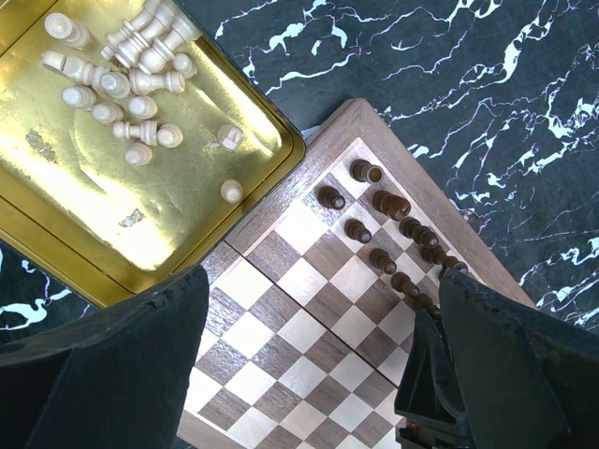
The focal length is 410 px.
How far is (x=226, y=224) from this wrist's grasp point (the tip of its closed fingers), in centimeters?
16.1

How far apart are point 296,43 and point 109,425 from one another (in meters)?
0.27

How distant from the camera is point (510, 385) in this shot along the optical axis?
0.09m

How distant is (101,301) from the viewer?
270mm

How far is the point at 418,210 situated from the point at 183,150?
7.23 inches

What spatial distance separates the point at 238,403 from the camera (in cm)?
32.7

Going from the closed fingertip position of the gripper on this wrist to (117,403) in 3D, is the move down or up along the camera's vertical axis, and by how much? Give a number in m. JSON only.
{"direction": "down", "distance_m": 0.019}

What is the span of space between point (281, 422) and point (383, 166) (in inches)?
8.98

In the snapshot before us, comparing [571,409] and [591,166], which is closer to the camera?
[571,409]

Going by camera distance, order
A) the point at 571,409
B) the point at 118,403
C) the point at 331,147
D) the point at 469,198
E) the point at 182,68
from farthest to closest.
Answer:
1. the point at 469,198
2. the point at 331,147
3. the point at 182,68
4. the point at 118,403
5. the point at 571,409

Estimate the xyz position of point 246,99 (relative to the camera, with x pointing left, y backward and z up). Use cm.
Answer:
(3.7, -29.1, 8.9)

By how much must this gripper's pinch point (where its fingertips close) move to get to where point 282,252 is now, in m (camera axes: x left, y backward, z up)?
(0.021, -0.155, -0.001)

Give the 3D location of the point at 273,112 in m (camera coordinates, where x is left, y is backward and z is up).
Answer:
(0.017, -0.278, 0.076)

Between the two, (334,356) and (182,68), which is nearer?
(182,68)

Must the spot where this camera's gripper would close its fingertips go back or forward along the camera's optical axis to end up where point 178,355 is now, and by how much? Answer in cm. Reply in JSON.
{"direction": "back", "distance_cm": 2.7}

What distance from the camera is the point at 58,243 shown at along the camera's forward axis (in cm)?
29.0

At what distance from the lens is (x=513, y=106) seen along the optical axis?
34.0 centimetres

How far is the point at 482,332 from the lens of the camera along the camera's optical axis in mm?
104

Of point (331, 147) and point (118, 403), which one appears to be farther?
point (331, 147)

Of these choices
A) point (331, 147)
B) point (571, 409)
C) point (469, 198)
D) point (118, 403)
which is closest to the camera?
point (571, 409)

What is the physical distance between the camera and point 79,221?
0.29 m

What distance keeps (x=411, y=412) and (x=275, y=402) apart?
0.382 feet

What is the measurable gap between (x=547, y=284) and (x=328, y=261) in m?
0.25

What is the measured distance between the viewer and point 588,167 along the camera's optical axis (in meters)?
0.37

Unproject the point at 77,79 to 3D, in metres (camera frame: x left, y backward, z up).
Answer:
(0.136, -0.257, 0.089)

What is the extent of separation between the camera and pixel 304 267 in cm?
31.0

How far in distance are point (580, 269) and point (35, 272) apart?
49.1 centimetres
